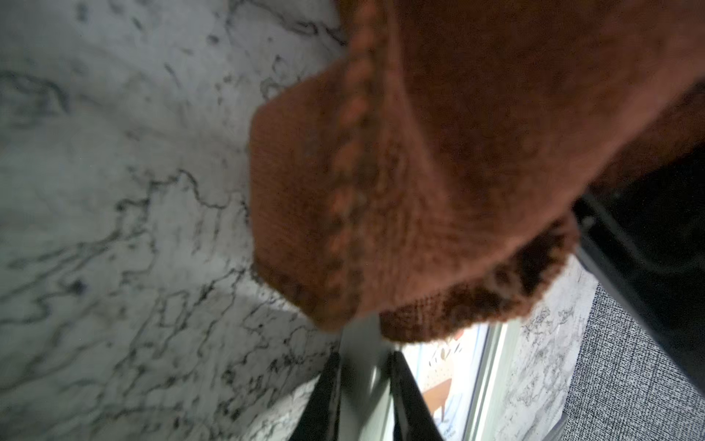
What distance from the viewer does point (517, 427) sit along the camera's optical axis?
0.979 ft

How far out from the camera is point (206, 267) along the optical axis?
6.7 centimetres

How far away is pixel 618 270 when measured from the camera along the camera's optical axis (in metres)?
0.06

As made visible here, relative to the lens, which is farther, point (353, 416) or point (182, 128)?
point (353, 416)

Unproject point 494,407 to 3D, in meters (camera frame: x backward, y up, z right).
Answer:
(-0.212, -0.148, 0.117)

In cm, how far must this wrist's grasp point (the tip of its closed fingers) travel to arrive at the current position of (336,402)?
1.9

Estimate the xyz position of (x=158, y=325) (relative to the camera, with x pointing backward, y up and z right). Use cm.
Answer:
(-6.2, -2.4, -5.1)

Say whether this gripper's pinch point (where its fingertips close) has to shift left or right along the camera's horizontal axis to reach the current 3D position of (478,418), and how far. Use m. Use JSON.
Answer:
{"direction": "right", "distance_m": 0.090}

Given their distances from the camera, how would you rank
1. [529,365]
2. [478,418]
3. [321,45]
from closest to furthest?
[321,45] → [478,418] → [529,365]

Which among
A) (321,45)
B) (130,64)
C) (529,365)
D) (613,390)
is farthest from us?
(613,390)

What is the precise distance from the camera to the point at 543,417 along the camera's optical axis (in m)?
0.39

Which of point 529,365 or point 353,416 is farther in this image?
point 529,365

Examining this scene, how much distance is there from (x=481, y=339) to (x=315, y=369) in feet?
0.41

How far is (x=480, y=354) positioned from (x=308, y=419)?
0.499 ft

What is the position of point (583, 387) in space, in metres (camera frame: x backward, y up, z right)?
(-0.519, -0.324, 0.474)

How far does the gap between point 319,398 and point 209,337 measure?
0.115 ft

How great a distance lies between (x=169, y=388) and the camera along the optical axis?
0.07 meters

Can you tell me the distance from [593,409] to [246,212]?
0.77 metres

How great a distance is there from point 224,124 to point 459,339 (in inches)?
6.13

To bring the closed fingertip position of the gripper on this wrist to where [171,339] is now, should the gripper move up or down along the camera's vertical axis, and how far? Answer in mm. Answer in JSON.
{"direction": "up", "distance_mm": 22}

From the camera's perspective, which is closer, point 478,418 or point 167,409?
point 167,409

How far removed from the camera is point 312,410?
0.07m

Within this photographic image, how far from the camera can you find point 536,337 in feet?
0.91

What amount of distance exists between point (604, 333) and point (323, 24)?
2.337 feet

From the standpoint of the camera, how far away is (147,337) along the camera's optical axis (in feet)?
0.20

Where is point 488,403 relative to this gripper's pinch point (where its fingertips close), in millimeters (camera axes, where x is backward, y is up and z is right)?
(-99, -83, 103)

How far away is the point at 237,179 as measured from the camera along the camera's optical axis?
6.7 cm
